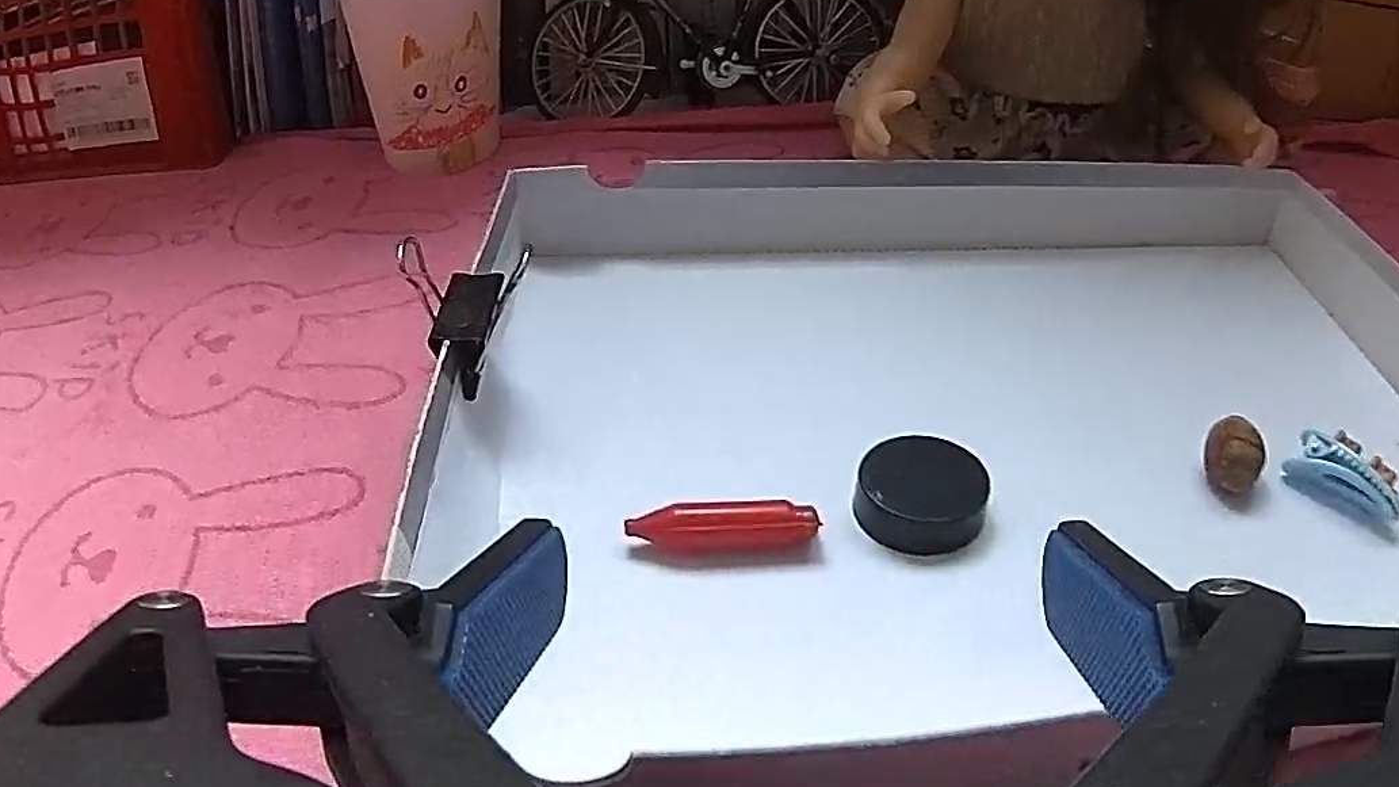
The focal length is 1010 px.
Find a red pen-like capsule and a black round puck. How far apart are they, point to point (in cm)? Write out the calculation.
Red pen-like capsule: pixel (725, 527), depth ≈ 23.3 cm
Black round puck: pixel (921, 493), depth ≈ 24.4 cm
Gap across the image ≈ 4.8 cm
Depth gap = 24.4 - 23.3 = 1.1 cm
Distance = √(gap across the image² + depth gap²) = √(4.8² + 1.1²) = 4.9 cm
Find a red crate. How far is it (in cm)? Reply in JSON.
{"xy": [6, 35], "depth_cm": 37.4}
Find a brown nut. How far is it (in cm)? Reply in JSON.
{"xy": [1234, 454], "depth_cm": 26.0}
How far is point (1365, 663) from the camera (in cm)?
8.4
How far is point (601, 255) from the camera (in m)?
0.352
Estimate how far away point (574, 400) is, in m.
0.283
